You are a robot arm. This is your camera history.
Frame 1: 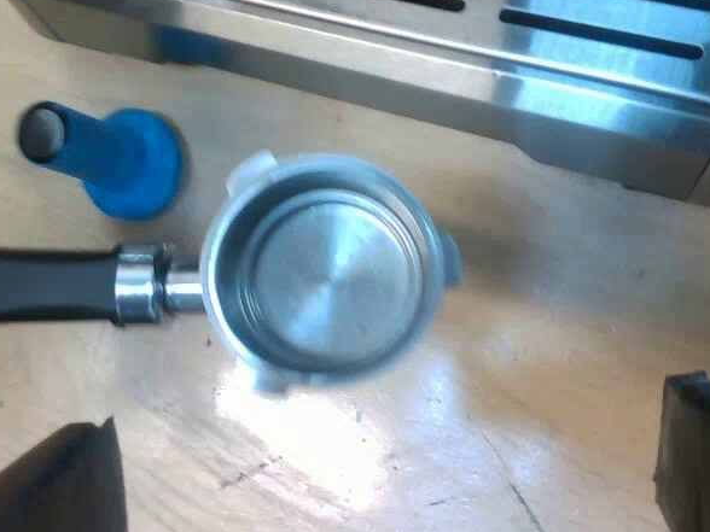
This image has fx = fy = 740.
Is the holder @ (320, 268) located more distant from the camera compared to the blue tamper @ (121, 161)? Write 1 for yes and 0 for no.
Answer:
0
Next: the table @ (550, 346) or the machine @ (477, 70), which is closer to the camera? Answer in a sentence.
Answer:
That's the machine.
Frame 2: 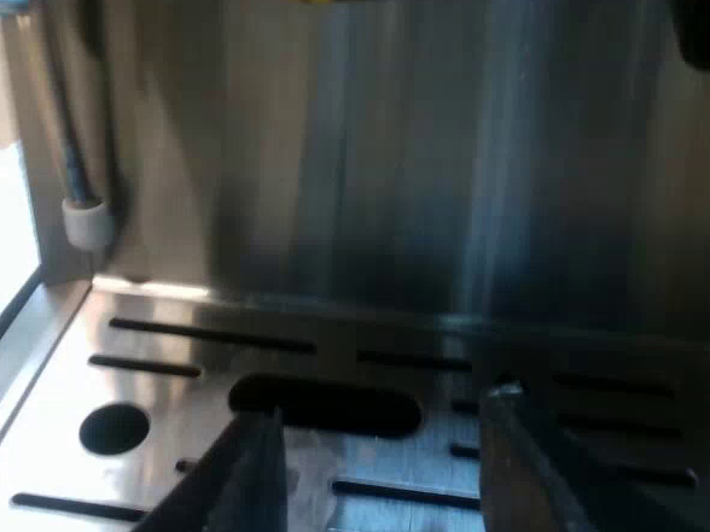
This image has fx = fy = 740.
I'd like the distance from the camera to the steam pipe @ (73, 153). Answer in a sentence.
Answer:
It's 0.215 metres away.
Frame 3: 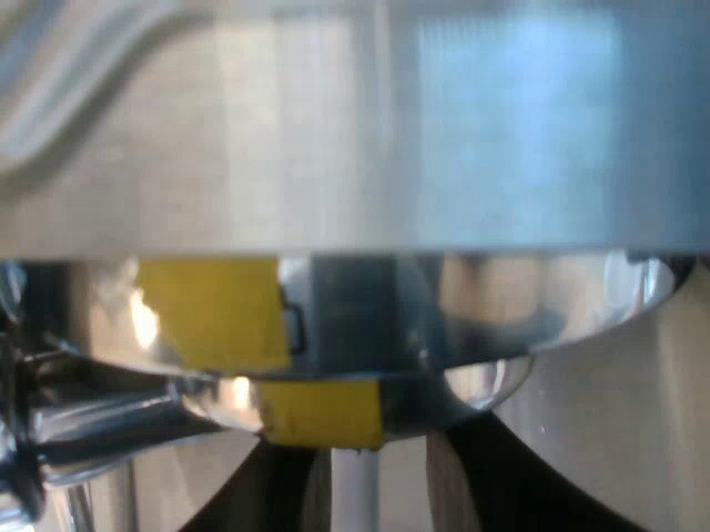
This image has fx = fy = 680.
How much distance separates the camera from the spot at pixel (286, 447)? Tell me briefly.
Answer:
0.084 metres or so.
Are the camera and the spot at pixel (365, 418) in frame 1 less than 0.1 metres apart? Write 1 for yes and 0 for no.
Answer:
0
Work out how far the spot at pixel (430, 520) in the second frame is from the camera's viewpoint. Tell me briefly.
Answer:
0.187 metres from the camera.
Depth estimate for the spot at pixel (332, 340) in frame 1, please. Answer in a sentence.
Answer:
Its depth is about 0.214 metres.
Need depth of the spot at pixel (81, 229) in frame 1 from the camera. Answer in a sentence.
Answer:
The depth is 0.361 metres.
